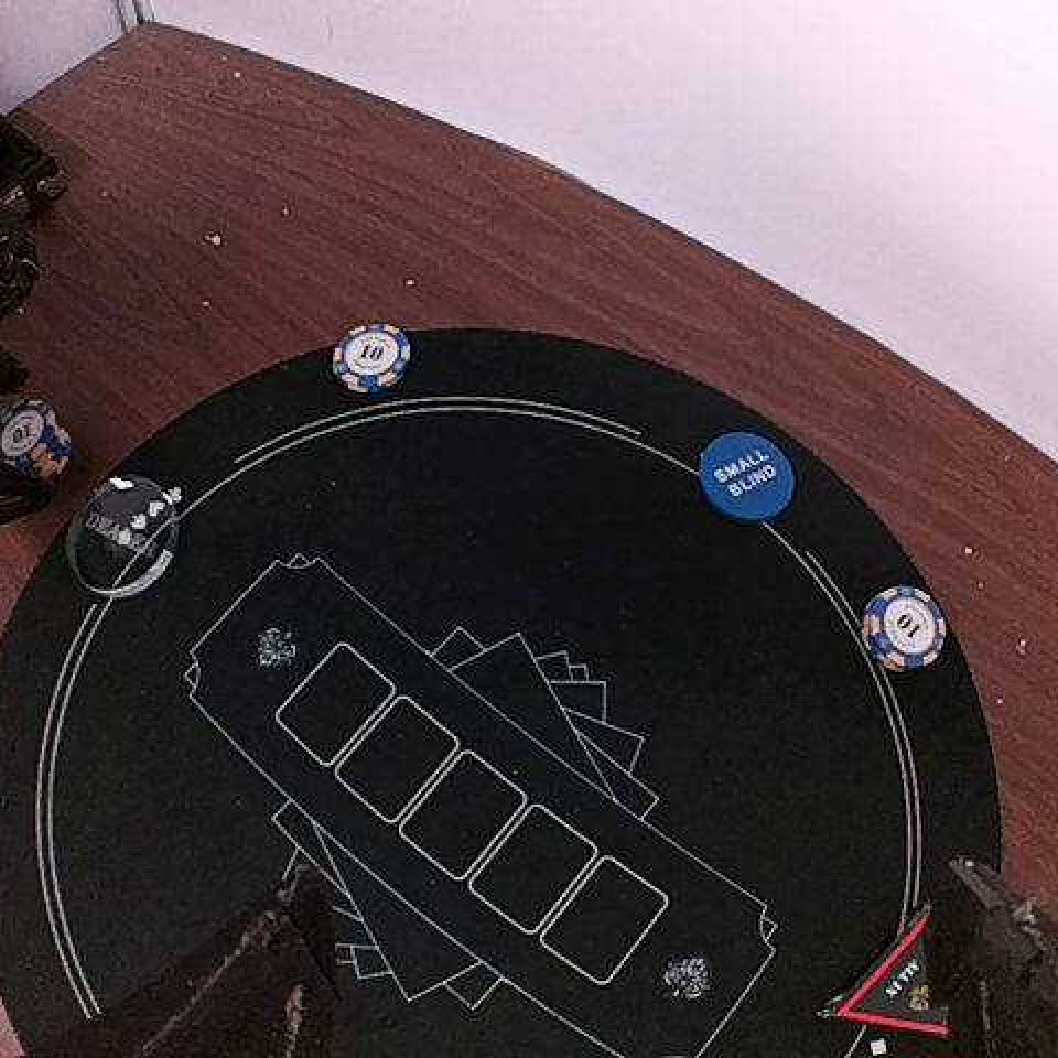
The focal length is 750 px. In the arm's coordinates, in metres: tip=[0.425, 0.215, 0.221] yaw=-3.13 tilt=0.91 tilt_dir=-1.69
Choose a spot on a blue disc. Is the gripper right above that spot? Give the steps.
Blue disc: at (746, 474)
Going straight down, the gripper lands at: (560, 903)
Gap right in the picture ≈ 0.087 m
Gap up in the picture ≈ 0.197 m
Picture right, in the arm's axes = (cos(yaw), sin(yaw)) = (cos(-3.13), sin(-3.13)) = (-1.000, -0.012)
Picture up, in the arm's axes = (-sin(yaw), cos(yaw)) = (0.012, -1.000)
Move = gap right · picture right + gap up · picture up = 0.087 · (-1.000, -0.012) + 0.197 · (0.012, -1.000) = (-0.085, -0.198) m
Goal = tip + move = (0.425, 0.215) + (-0.085, -0.198) = (0.340, 0.017) m
Length of the move = √((-0.085)² + (-0.198)²) = 0.215 m
Lined up (within 0.02 m)? 0.215 ≥ 0.02, so no
